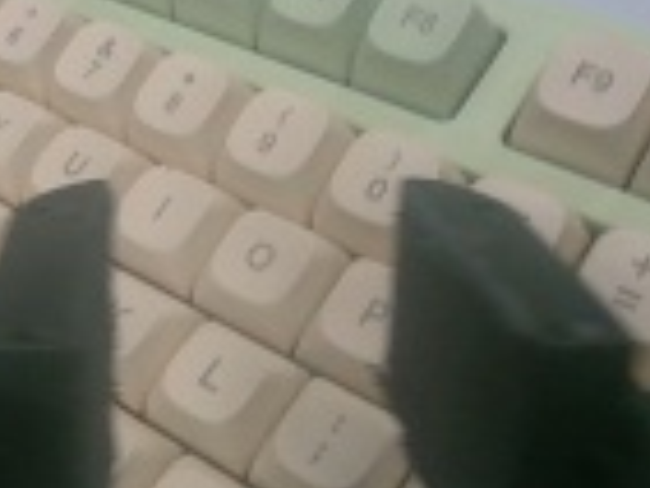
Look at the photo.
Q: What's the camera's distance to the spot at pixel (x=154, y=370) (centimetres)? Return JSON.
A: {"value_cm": 14.1}
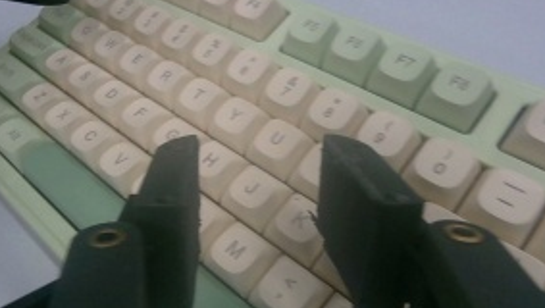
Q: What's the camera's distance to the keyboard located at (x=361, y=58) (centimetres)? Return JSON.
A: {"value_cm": 14.9}
